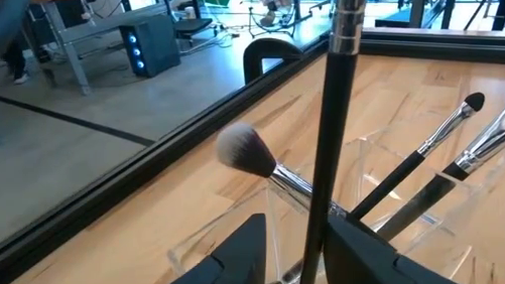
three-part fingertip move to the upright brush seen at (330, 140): right 6 mm, up 35 mm, back 18 mm
